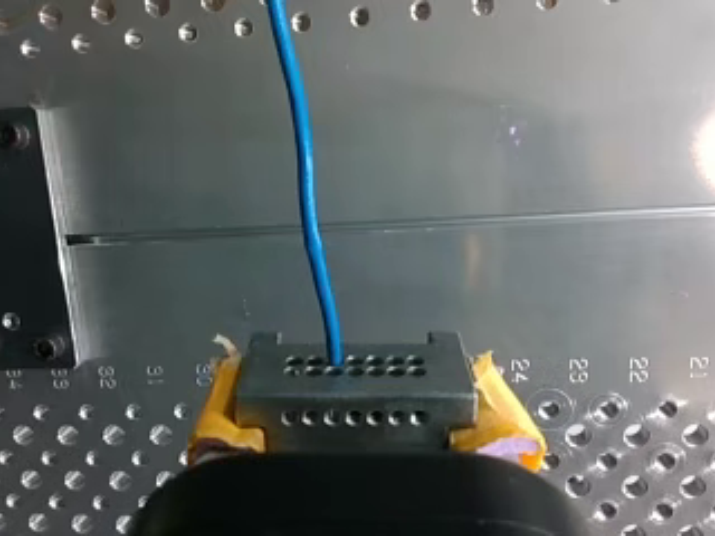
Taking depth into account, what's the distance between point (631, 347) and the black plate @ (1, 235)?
~0.235 meters.

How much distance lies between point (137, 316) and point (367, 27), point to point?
~0.136 meters.

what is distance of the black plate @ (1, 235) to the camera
~0.255 meters.

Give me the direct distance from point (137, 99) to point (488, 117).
~0.124 meters.

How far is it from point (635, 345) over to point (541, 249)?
~0.047 meters.

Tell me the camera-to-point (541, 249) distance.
~0.235 meters.

